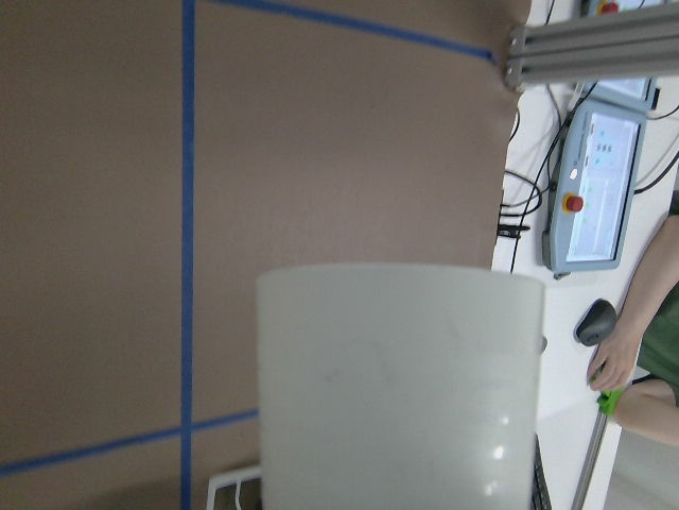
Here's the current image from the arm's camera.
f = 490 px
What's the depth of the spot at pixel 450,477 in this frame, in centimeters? About 9.6 cm.
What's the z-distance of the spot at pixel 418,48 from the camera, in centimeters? Its depth is about 51.6 cm.
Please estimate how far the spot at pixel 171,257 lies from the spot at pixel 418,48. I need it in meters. Roughly 0.329 m in a straight line.
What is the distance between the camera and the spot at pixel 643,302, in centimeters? Somewhere near 104.8 cm.
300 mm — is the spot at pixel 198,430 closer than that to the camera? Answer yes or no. No.
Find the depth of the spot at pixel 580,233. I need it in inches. Looks like 34.5 in.
